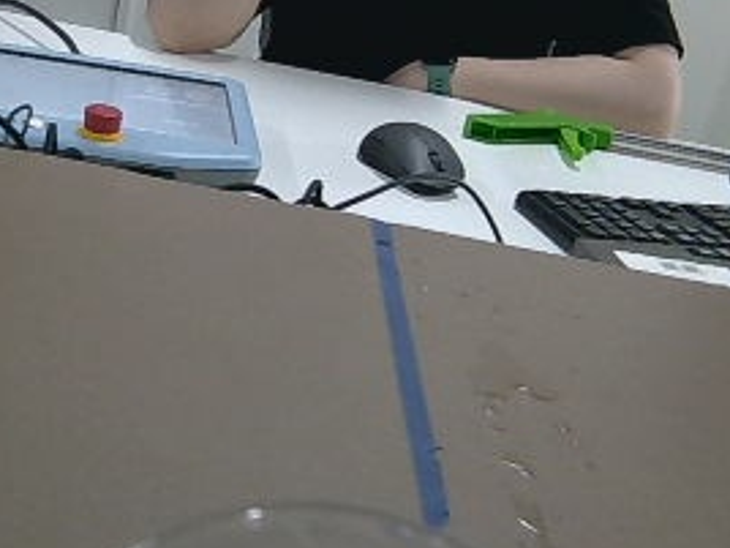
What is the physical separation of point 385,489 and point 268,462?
0.041m

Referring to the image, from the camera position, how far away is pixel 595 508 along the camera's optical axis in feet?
1.544

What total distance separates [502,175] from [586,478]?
0.687 meters

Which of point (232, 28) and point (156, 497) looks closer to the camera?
point (156, 497)

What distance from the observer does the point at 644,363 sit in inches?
23.36

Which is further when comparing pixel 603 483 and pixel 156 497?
pixel 603 483

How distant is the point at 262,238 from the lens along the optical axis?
62.0 centimetres

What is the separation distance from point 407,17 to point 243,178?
50.6 cm

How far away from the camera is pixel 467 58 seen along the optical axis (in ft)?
4.542

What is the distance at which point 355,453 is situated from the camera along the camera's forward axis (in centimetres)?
46.2

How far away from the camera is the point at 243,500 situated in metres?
0.417

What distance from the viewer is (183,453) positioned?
433 mm

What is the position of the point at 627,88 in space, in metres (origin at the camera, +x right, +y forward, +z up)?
(0.269, 1.338, 0.193)

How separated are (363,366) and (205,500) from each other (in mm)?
129

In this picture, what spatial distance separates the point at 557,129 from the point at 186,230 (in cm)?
73.1

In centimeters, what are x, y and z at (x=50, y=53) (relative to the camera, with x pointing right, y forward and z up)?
(-27.2, 106.3, 19.1)

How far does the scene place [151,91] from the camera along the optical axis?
104.6cm

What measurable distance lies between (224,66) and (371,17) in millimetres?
192

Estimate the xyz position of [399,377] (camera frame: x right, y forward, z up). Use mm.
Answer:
(13, 525, -42)

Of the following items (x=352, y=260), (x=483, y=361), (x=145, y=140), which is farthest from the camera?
(x=145, y=140)

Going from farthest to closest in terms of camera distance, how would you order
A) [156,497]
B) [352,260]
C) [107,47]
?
[107,47], [352,260], [156,497]

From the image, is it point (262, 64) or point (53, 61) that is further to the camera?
point (262, 64)

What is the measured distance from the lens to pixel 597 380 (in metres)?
0.567
